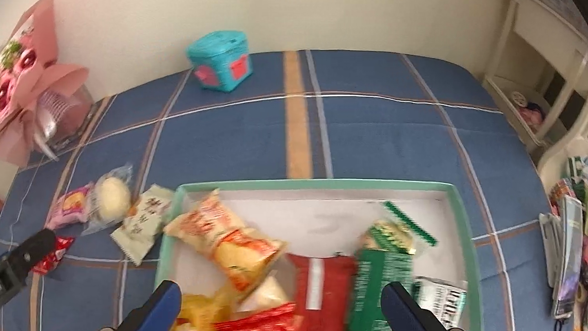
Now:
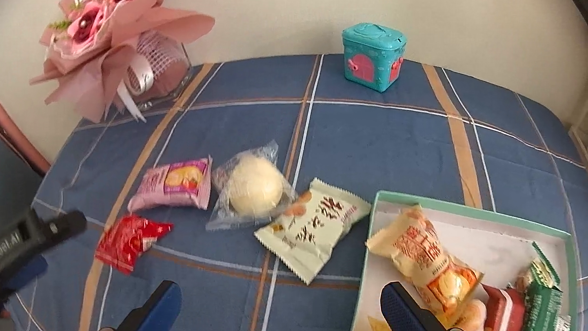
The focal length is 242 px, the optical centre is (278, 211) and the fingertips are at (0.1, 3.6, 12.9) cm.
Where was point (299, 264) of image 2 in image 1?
[134, 253]
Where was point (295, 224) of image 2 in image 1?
[131, 222]
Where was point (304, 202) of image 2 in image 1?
[137, 204]
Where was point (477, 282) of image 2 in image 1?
[276, 252]
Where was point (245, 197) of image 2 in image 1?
[97, 210]
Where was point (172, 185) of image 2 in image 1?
[66, 209]
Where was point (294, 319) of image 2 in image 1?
[137, 295]
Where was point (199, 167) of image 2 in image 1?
[82, 192]
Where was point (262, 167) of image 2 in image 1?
[106, 185]
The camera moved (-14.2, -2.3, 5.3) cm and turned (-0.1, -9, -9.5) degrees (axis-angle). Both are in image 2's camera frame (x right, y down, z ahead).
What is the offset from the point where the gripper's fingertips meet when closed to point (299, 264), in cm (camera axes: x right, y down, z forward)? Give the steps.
Same point in image 1: (134, 253)
Lens distortion: too large to triangulate
Depth by eye ≈ 19.5 cm
Right of the camera = (x − centre x) × depth / focal length = (299 − 278) × 19.5 / 242 = 1.7 cm
Down from the camera = (y − centre y) × depth / focal length = (264 − 211) × 19.5 / 242 = 4.3 cm
From the fingertips = (right, down, depth) − fingertips = (1.7, 4.3, 19.5) − (0.1, 3.6, 12.9) = (1.6, 0.7, 6.6) cm
Would the fingertips close on that exact spot? no
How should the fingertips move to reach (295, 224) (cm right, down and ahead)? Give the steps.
Same point in image 1: (131, 222)
Lens distortion: too large to triangulate
Depth by eye ≈ 20.6 cm
Right of the camera = (x − centre x) × depth / focal length = (295 − 278) × 20.6 / 242 = 1.4 cm
Down from the camera = (y − centre y) × depth / focal length = (224 − 211) × 20.6 / 242 = 1.1 cm
From the fingertips = (right, down, depth) − fingertips = (1.4, 1.1, 20.6) − (0.1, 3.6, 12.9) = (1.3, -2.5, 7.7) cm
Would the fingertips close on that exact spot? no
